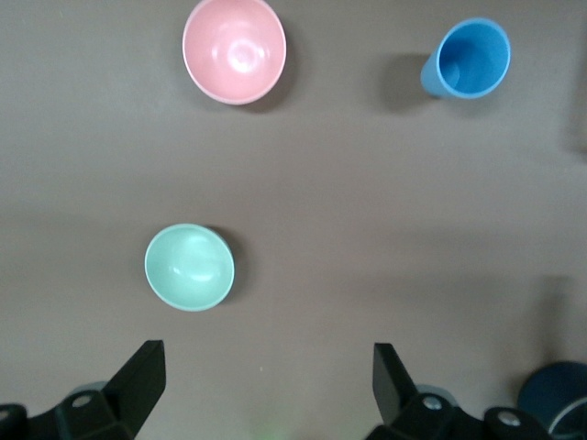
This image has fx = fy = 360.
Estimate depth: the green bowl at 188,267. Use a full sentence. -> Along the camera's viewing axis, the green bowl at 188,267 is 576 millimetres out.
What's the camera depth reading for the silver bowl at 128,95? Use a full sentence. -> No silver bowl in view, so I can't say.
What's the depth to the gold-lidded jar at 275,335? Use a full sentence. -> I can't answer that: there isn't a gold-lidded jar in the photo.
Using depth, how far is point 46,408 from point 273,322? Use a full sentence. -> The vector from point 46,408 to point 273,322 has a length of 464 millimetres.
